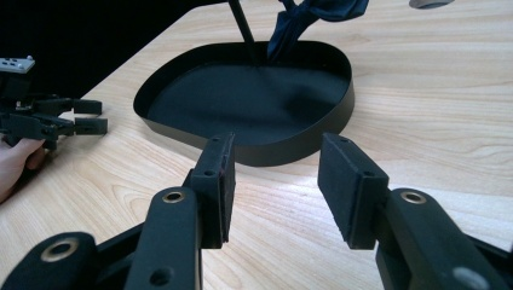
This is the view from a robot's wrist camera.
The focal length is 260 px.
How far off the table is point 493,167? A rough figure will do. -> 0 inches.
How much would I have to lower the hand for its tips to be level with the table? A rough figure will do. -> 4 inches.
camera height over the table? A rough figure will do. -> 7 inches.
